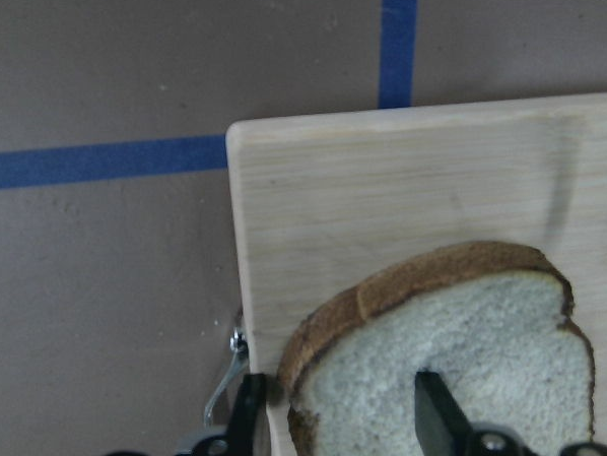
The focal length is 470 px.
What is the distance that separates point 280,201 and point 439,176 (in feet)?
0.148

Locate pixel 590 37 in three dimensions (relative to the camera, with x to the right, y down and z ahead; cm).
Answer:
(8.3, -5.6, 13.6)

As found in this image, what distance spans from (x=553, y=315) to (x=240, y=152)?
0.105 meters

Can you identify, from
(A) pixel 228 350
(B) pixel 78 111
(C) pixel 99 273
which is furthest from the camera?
(A) pixel 228 350

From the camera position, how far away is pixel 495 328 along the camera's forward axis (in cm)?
14.3

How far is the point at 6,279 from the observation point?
13.6 centimetres

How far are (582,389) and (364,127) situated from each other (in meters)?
0.119

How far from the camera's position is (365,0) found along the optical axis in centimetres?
12.1

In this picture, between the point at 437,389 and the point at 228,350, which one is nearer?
the point at 437,389

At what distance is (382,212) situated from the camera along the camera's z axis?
0.134 m

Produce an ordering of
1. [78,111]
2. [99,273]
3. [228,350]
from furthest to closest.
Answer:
[228,350], [99,273], [78,111]

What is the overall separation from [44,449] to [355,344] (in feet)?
0.388

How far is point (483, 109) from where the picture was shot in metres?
0.132

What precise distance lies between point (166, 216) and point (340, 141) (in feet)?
0.178

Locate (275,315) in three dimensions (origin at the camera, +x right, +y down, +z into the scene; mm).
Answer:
(-8, 26, 142)

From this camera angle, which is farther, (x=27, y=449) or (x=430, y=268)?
(x=27, y=449)

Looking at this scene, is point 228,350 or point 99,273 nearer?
point 99,273

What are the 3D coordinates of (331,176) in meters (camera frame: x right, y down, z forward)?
(0.007, -0.014, 0.127)

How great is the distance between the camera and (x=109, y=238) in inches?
5.36

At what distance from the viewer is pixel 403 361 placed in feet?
0.466

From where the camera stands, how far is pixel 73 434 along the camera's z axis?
164mm

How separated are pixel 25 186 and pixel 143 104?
3.9 centimetres

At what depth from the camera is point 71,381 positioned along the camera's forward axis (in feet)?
0.507
